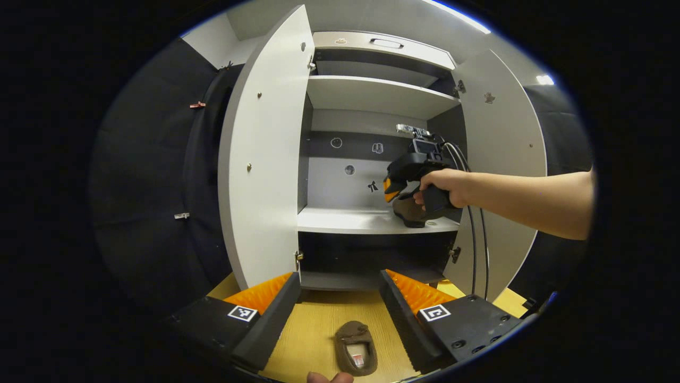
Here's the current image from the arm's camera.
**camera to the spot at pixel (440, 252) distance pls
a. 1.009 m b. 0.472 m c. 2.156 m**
b

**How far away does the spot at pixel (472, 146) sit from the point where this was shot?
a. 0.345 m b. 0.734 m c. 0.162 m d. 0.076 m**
a

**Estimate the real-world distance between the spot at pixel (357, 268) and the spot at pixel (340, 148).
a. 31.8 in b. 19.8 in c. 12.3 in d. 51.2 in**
b

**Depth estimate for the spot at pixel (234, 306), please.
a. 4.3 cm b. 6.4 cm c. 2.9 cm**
b

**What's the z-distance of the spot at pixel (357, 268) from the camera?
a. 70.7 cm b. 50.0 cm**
b

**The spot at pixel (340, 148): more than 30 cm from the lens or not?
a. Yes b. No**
a

